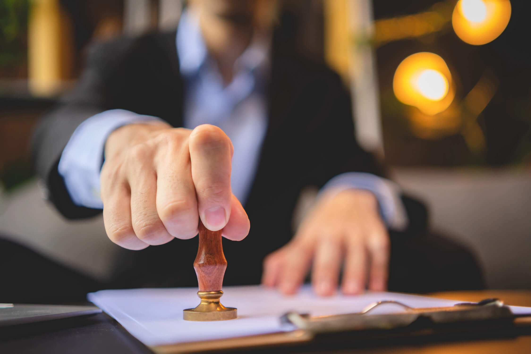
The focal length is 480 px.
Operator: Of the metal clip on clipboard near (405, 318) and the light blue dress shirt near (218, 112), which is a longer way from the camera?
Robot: the light blue dress shirt
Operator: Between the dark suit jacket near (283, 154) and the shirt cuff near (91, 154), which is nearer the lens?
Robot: the shirt cuff
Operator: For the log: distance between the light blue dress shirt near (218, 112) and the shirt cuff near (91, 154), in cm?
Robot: approx. 33.6 cm
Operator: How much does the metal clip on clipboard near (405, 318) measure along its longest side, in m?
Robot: approx. 0.113 m
